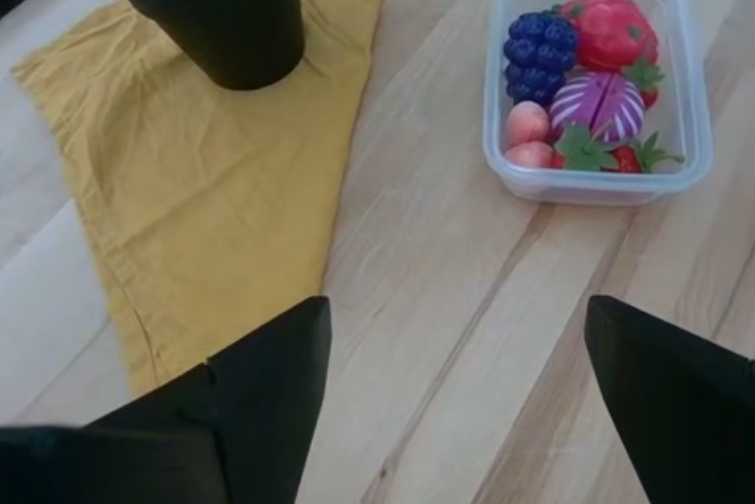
The red strawberry at (611, 23) is positioned to the gripper's right.
The approach-axis offset between the TCP and the tupperware at (598, 78) is 8.9 inches.
The red strawberry at (611, 23) sits 12.7 inches from the camera.
